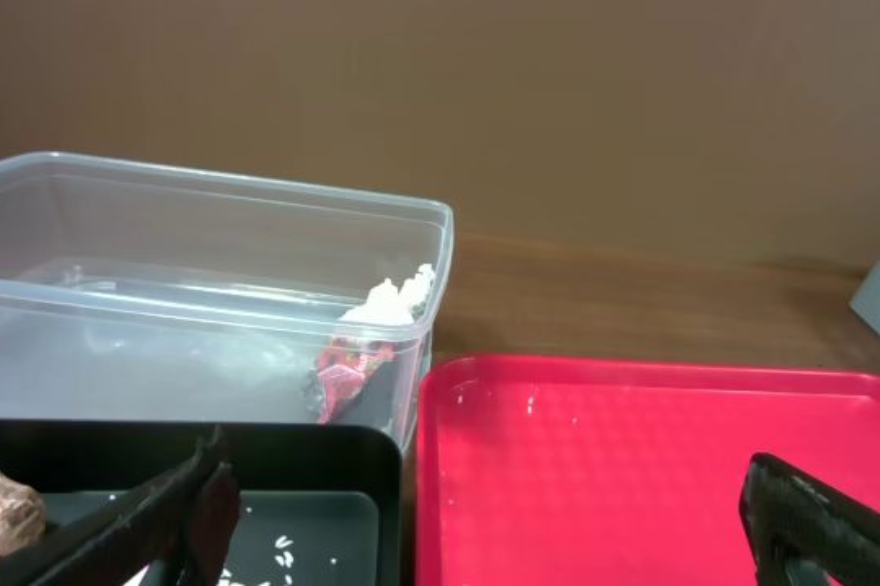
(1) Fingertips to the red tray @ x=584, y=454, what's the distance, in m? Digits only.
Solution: 0.257
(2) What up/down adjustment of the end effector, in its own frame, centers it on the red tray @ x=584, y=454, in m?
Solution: 0.167 down
